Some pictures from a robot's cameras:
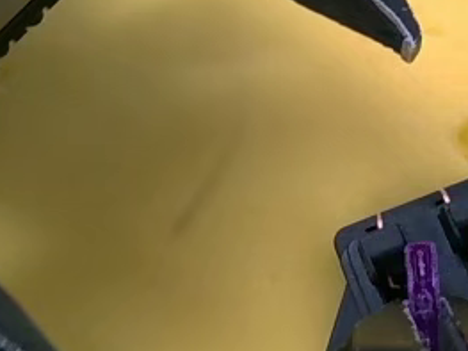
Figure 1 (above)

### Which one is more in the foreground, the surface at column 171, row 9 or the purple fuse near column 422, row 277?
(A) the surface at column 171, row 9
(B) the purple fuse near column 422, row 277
B

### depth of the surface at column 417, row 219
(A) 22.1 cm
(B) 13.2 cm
B

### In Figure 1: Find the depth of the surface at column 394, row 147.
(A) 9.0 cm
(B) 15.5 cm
B

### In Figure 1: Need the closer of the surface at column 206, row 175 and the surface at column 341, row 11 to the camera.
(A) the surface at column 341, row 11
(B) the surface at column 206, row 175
A

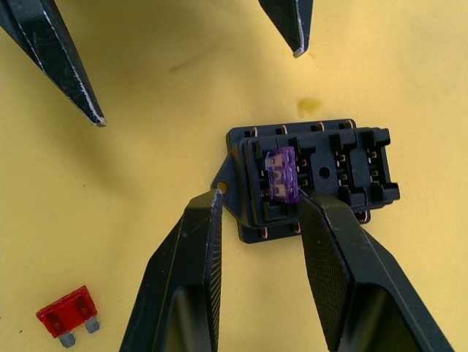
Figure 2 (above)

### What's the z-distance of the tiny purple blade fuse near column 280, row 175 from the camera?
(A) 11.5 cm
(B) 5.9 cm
A

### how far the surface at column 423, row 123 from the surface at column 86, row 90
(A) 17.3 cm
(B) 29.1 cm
A

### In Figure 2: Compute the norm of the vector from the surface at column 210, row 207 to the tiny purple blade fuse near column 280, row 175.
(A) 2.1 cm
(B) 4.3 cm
B

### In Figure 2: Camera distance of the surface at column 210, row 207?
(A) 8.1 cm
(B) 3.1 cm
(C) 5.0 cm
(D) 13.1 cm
A

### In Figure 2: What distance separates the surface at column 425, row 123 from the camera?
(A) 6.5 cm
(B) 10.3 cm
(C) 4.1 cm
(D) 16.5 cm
D

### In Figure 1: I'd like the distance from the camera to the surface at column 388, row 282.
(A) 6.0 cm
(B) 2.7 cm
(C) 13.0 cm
C

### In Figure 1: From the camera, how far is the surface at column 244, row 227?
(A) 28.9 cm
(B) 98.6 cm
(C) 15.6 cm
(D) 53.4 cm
C

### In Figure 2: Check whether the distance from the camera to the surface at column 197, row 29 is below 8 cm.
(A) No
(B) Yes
A

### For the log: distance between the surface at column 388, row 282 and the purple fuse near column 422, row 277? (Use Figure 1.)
2.1 cm.

